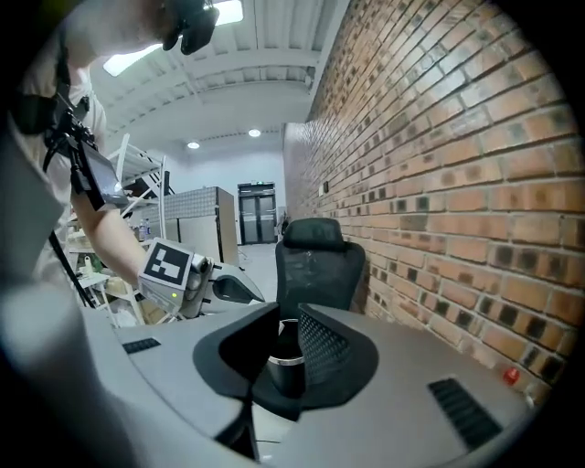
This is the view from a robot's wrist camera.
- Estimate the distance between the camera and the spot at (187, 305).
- About 16.1 cm
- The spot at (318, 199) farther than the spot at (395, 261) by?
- About 82.2 cm
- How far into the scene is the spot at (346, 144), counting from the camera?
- About 69.3 cm
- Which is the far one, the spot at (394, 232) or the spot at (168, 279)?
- The spot at (394, 232)
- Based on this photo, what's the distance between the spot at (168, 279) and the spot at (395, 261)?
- About 62.7 cm
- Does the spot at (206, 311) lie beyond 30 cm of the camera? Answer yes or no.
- No
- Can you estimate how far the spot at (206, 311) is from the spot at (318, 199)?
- About 123.5 cm
